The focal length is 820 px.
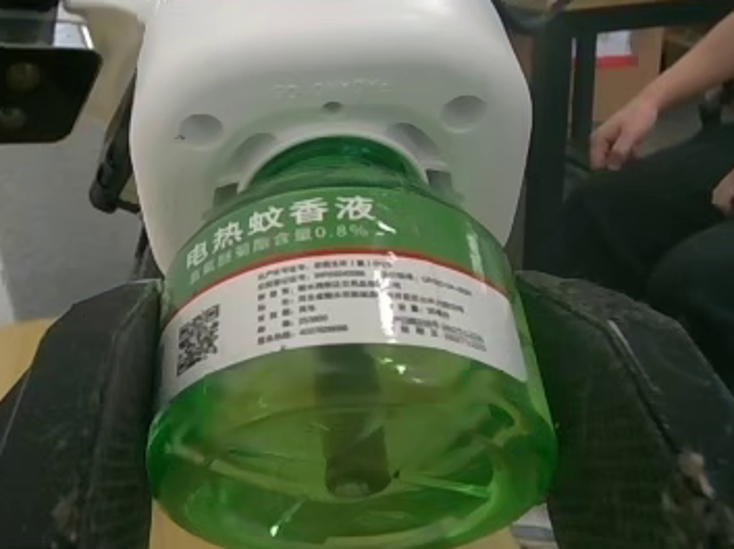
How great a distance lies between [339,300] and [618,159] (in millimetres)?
1094

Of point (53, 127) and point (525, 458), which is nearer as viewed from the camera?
point (525, 458)

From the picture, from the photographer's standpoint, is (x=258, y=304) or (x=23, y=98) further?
(x=23, y=98)

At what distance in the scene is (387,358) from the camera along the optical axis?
0.229ft

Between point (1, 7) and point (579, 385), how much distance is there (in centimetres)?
15.7

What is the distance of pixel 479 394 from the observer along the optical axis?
0.239 ft

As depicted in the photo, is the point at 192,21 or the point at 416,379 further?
the point at 192,21

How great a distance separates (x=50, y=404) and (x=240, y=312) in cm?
1.8

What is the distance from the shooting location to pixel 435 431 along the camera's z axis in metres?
0.075

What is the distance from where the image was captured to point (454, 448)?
78 millimetres

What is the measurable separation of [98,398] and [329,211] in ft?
0.090

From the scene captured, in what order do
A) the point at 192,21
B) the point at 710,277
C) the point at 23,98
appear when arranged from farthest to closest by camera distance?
the point at 710,277, the point at 23,98, the point at 192,21

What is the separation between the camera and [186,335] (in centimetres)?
7.6

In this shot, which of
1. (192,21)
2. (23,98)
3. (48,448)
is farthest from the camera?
(23,98)

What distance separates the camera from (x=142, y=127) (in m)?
0.094

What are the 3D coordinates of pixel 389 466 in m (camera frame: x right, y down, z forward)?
(0.002, 0.018, 0.079)

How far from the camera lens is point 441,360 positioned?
71mm

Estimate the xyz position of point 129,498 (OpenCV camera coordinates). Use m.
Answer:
(-0.020, 0.019, 0.070)

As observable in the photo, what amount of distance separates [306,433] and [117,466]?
0.017m

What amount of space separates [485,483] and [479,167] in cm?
4.5

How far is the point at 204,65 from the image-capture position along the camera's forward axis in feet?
0.307

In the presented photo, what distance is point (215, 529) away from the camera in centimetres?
8.4

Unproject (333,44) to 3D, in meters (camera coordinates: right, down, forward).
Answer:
(-0.004, -0.027, 0.097)
